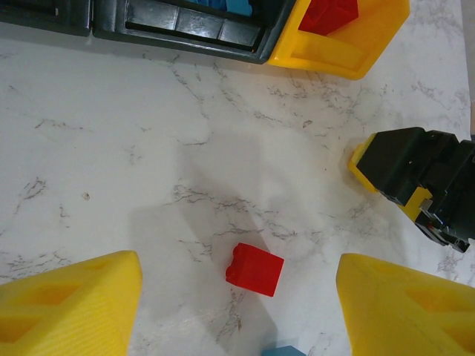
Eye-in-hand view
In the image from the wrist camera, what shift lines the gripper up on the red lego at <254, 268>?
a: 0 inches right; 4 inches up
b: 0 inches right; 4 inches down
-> b: 0 inches right; 4 inches down
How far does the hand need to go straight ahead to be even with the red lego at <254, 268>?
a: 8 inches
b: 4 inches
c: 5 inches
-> b: 4 inches
